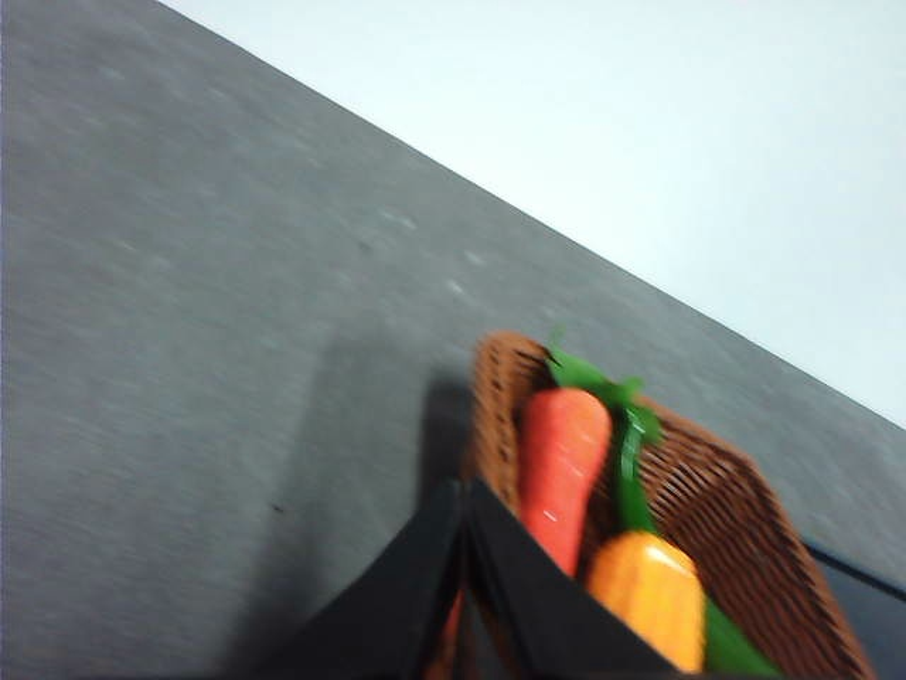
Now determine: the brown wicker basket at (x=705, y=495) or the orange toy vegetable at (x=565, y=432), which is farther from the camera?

The brown wicker basket.

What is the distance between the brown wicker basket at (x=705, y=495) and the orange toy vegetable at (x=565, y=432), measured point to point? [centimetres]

Approx. 13.5 cm.

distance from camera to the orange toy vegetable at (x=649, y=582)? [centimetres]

Approx. 25.6 cm.

